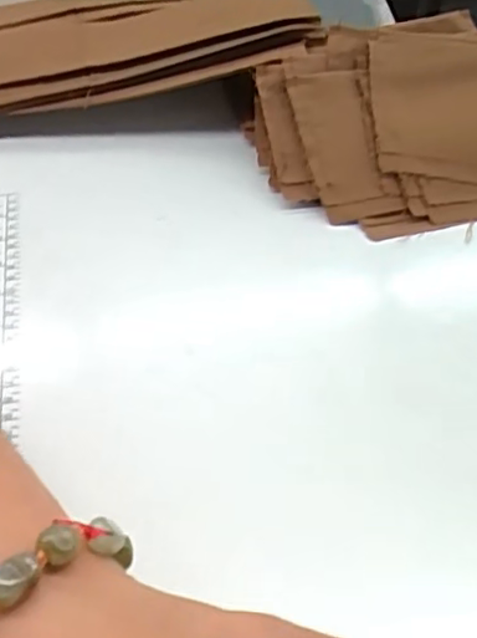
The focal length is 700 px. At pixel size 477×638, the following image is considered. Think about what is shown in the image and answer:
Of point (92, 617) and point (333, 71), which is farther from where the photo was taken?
point (333, 71)

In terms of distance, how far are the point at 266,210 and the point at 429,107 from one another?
12.8cm

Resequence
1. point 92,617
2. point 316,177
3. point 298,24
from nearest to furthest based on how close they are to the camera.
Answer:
point 92,617 → point 316,177 → point 298,24

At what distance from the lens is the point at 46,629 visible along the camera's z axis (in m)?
0.17

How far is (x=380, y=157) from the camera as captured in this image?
17.07 inches

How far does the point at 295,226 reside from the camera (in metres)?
0.43

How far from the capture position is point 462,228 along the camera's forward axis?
1.420ft

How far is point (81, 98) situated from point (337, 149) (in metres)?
0.19

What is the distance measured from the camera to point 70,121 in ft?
1.64

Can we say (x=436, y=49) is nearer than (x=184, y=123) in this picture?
Yes

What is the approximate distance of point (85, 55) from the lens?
0.49 m

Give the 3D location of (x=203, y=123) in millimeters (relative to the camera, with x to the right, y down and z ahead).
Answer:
(-26, -147, 510)

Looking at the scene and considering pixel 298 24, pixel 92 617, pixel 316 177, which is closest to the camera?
pixel 92 617

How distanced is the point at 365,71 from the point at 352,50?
21mm

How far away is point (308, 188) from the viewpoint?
44.1 centimetres

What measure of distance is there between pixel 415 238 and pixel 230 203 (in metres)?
0.12

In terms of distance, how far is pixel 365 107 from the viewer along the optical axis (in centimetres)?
44.9

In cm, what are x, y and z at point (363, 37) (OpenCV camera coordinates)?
(8.6, -19.4, 46.8)

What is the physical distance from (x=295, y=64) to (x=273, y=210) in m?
0.11

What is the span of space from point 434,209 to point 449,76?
0.324 feet

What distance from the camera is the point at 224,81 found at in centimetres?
49.5

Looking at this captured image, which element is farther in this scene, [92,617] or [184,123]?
[184,123]

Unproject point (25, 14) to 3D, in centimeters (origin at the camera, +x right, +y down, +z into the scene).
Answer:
(-16.9, -24.1, 52.4)
